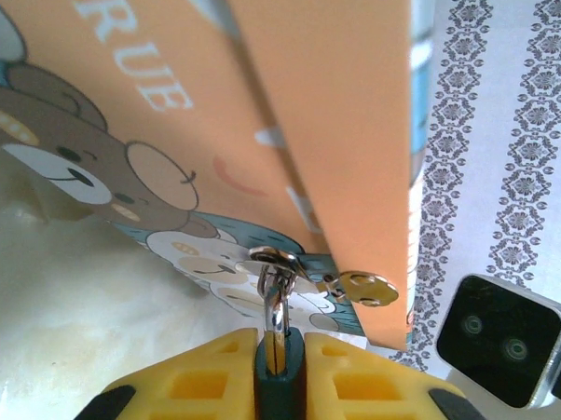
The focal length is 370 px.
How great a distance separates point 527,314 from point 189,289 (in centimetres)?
13.4

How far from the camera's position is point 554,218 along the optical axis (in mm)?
598

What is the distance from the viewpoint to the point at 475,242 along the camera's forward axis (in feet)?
2.107

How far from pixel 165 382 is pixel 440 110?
2.370 feet

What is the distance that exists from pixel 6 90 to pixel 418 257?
0.699m

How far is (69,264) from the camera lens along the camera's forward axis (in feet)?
0.326

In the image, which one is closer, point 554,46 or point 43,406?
point 43,406

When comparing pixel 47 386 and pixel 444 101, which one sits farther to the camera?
pixel 444 101

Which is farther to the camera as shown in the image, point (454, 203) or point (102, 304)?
point (454, 203)

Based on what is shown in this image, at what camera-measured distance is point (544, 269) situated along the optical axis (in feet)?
1.963

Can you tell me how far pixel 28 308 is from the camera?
0.091 metres

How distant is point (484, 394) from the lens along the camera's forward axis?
0.481 feet

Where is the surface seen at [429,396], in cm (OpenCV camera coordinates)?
(2.5, 3.2, 6.1)

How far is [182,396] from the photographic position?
71mm

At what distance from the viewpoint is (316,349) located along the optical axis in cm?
7.9

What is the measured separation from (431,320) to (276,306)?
67.2 centimetres

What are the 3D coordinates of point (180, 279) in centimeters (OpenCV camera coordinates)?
(-4.0, 2.8, 14.4)
